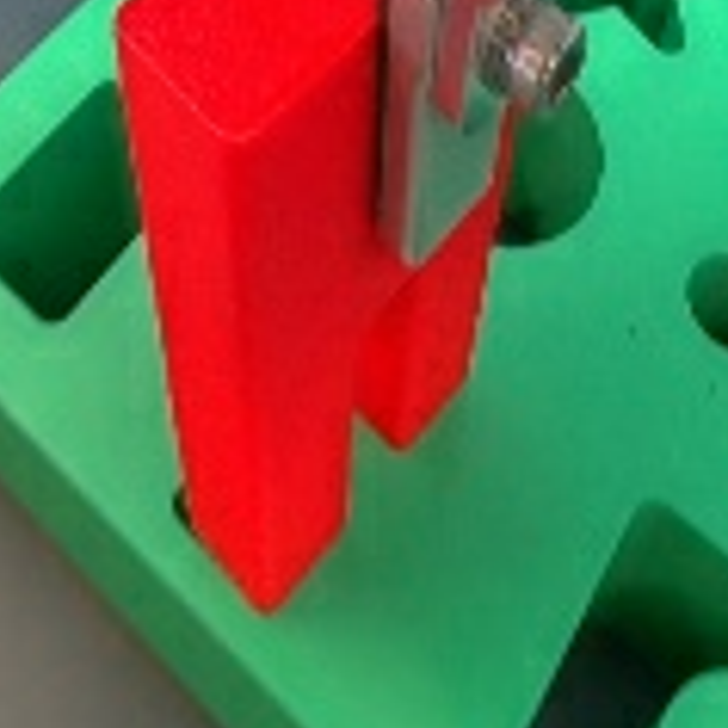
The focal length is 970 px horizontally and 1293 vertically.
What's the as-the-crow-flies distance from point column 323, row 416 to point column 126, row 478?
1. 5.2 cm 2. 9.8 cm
1. 5.2 cm

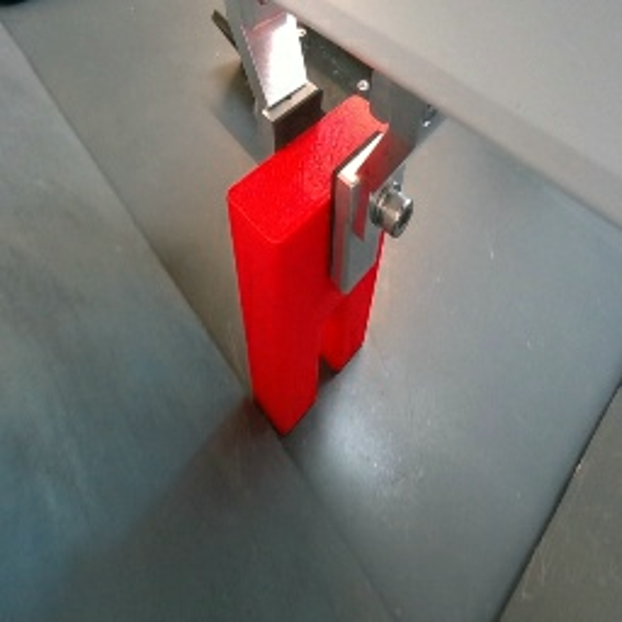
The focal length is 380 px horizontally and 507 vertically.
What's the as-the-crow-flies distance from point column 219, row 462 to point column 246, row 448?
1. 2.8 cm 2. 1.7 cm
2. 1.7 cm

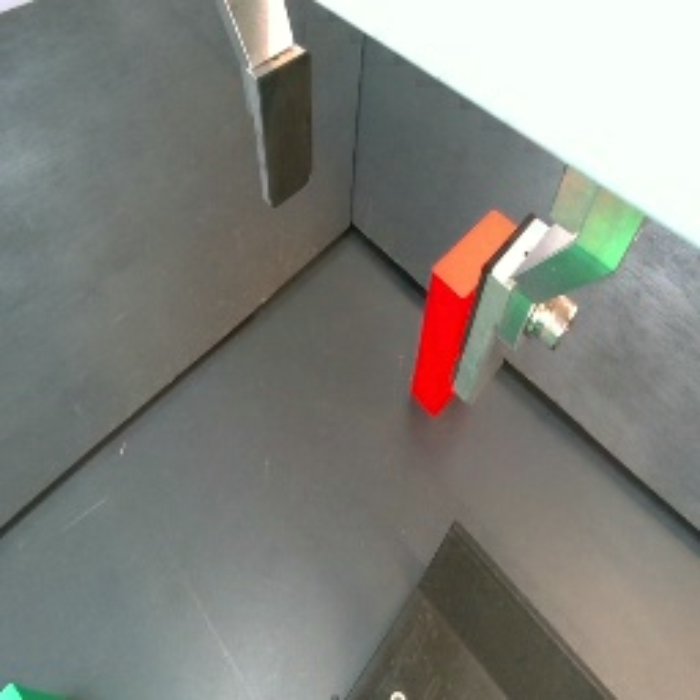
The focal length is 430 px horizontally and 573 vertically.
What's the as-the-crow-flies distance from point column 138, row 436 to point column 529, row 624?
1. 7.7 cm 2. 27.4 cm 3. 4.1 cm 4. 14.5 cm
2. 27.4 cm

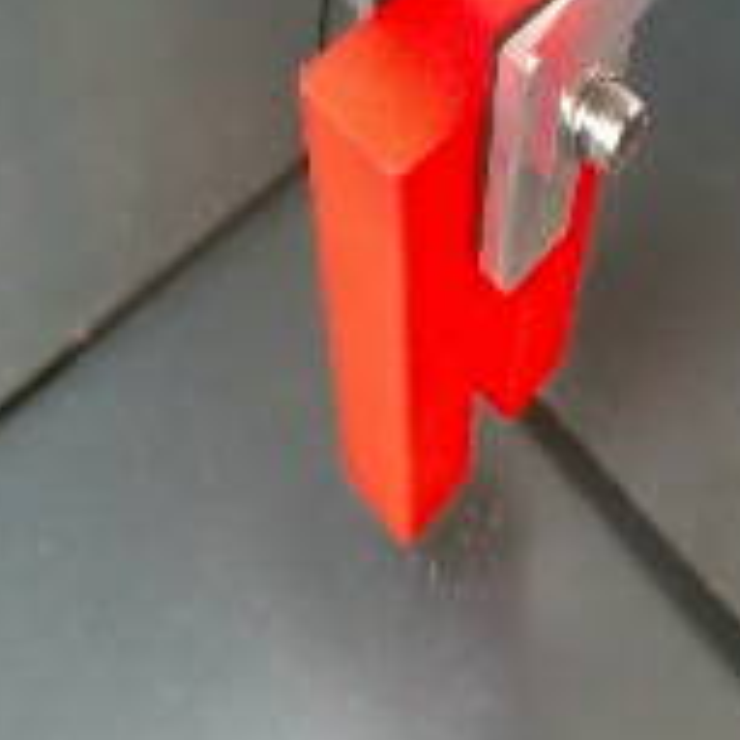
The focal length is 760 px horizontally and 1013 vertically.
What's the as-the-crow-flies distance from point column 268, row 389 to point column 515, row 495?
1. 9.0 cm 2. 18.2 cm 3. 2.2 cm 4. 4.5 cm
1. 9.0 cm

